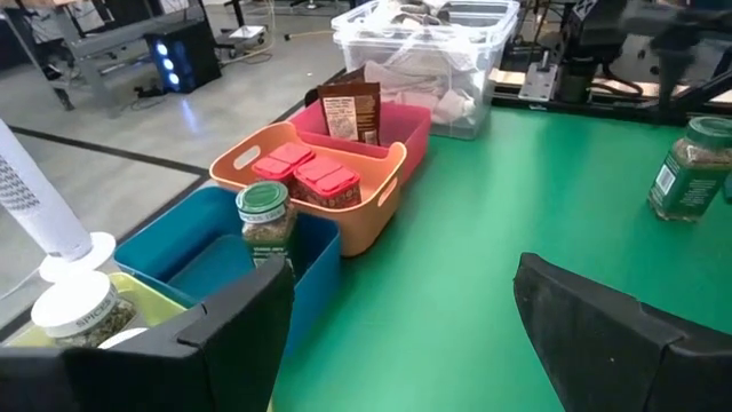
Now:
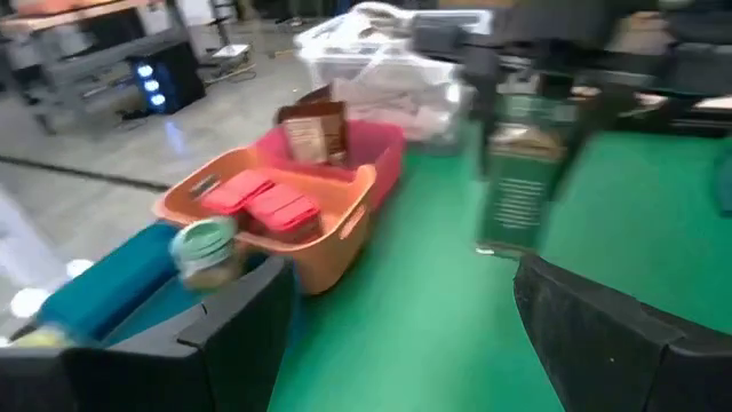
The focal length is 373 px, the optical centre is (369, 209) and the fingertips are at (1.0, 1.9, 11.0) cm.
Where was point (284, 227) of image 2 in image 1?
[329, 192]
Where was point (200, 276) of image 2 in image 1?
[257, 230]
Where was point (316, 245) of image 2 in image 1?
[357, 209]
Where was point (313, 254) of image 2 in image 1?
[354, 218]
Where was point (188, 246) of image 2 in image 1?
[248, 202]
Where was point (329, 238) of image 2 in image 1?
[368, 204]
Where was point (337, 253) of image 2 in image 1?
[373, 219]
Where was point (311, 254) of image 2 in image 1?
[352, 218]
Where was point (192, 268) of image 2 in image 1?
[250, 223]
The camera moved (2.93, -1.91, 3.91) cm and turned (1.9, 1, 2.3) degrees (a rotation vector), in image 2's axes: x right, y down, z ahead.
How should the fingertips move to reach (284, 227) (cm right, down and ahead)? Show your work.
Match in image 1: (329, 192)
Lens distortion: small
Without the rotation = (329, 192) rotated by (-1.9, -1, -2.3) degrees = (322, 206)
Disparity in x = 322 - 284 = 38 px
Pixels from centre = 322 - 369 = -47 px
Depth = (focal length * move right - pixels from centre * move ahead) / disparity = (373 * 2.93 - (-47) * 3.91) / 38 = (1092.89 - (-183.77)) / 38 = 1276.66 / 38 = 33.6 cm
Right of the camera = (x - centre x) * depth / focal length = (284 - 369) * 33.6 / 373 = -7.7 cm
Down from the camera = (y - centre y) * depth / focal length = (227 - 209) * 33.6 / 373 = 1.6 cm
Offset = (right, down, depth) - fingertips = (-7.7, 1.6, 33.6) - (1.0, 1.9, 11.0) = (-8.7, -0.3, 22.6) cm
Between the fingers? no
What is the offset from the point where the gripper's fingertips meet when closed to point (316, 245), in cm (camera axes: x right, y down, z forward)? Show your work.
Match in image 1: (357, 209)
Lens distortion: small
Without the rotation = (357, 209) rotated by (-1.9, -1, -2.3) degrees = (351, 222)
Disparity in x = 351 - 316 = 35 px
Pixels from centre = 351 - 369 = -18 px
Depth = (focal length * move right - pixels from centre * move ahead) / disparity = (373 * 2.93 - (-18) * 3.91) / 35 = (1092.89 - (-70.38)) / 35 = 1163.27 / 35 = 33.2 cm
Right of the camera = (x - centre x) * depth / focal length = (316 - 369) * 33.2 / 373 = -4.7 cm
Down from the camera = (y - centre y) * depth / focal length = (245 - 209) * 33.2 / 373 = 3.2 cm
Offset = (right, down, depth) - fingertips = (-4.7, 3.2, 33.2) - (1.0, 1.9, 11.0) = (-5.7, 1.3, 22.2) cm
Between the fingers? no
